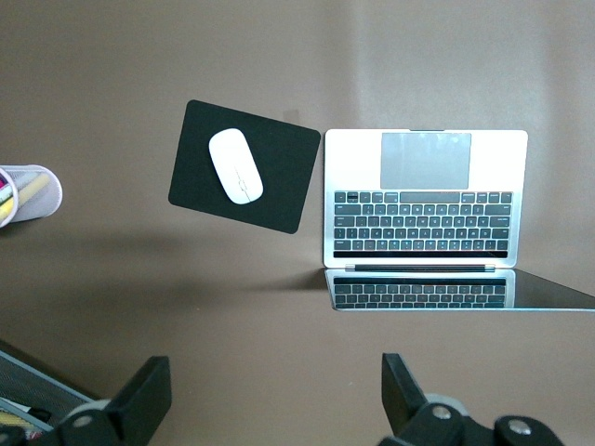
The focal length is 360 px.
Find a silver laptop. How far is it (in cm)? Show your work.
Position in the image: (422, 204)
Edges: (324, 219), (519, 220)
Apparent span = sqrt((519 - 324)^2 + (220 - 219)^2) = 195 px
Physical span: about 30.1 cm
Distance from the camera = focal length * physical span / apparent span = 360 * 30.1 / 195 = 55.6 cm
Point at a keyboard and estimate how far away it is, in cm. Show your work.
Position in the image: (376, 223)
Edges: (334, 224), (509, 224)
Apparent span = 509 - 334 = 175 px
Physical span: about 27.2 cm
Distance from the camera = focal length * physical span / apparent span = 360 * 27.2 / 175 = 56.0 cm
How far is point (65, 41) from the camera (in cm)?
52.6
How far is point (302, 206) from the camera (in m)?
0.56
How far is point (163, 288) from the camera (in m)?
0.58
